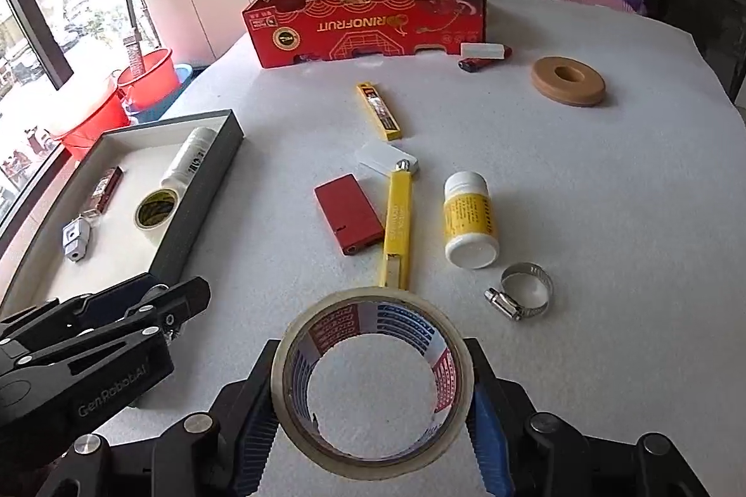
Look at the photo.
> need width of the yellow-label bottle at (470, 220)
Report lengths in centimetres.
3.2 centimetres
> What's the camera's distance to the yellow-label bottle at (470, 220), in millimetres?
238 millimetres
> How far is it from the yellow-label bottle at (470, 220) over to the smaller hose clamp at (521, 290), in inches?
2.3 inches
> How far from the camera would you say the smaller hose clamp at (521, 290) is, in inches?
9.6 inches
